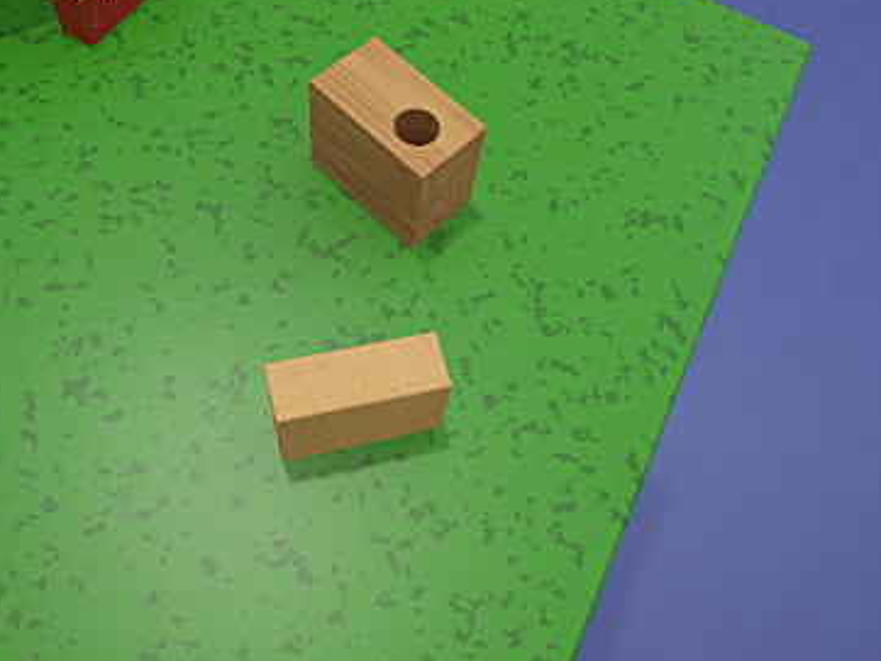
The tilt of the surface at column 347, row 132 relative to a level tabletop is 89 deg.
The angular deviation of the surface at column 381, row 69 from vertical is 90 deg.
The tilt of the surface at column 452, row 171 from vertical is 1 deg.
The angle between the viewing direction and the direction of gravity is 27 deg.
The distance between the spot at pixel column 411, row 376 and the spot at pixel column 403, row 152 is 10 cm.
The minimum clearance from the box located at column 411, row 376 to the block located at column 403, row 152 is 6 cm.
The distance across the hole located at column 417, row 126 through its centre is 2 cm.
